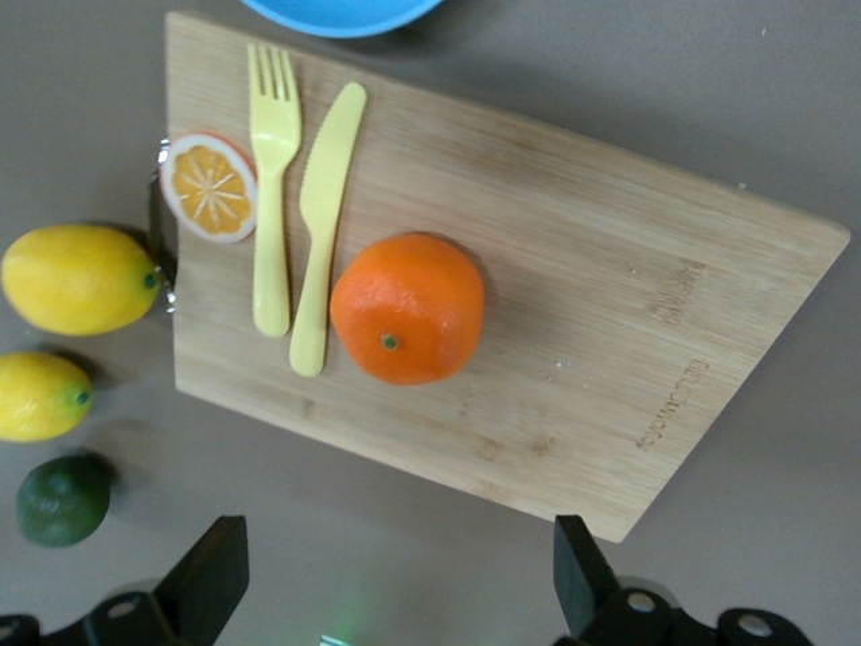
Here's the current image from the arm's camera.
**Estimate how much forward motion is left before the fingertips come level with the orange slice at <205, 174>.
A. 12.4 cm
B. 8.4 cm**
A

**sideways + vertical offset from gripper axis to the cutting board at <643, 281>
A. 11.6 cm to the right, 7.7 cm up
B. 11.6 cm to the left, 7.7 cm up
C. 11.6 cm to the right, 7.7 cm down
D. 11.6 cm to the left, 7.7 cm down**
A

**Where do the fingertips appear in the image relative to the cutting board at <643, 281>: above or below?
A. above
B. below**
B

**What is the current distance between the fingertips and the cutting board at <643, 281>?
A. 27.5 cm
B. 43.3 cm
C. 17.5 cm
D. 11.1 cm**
C

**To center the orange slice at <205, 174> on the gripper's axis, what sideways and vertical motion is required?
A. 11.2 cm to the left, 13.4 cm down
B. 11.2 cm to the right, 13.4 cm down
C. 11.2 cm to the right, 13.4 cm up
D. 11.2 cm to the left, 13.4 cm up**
D

